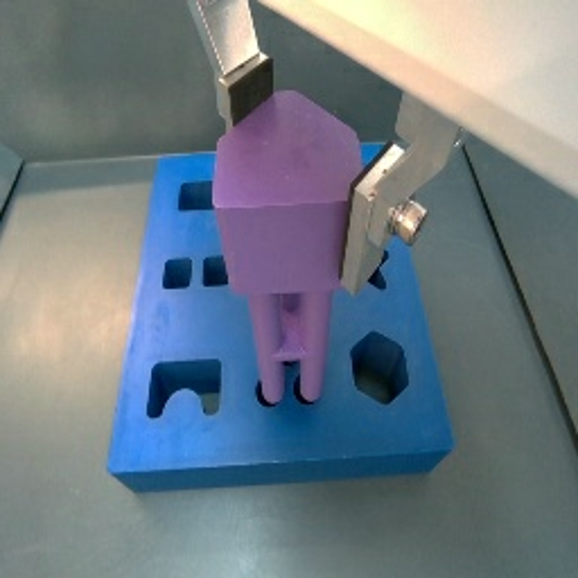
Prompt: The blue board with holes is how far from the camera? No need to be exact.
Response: 9 in.

